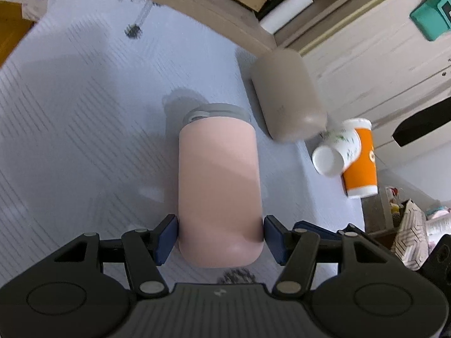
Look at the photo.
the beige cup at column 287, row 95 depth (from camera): 0.249 m.
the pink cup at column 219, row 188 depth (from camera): 0.141 m.
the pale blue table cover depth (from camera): 0.153 m.
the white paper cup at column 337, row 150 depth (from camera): 0.303 m.
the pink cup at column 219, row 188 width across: 0.054 m.
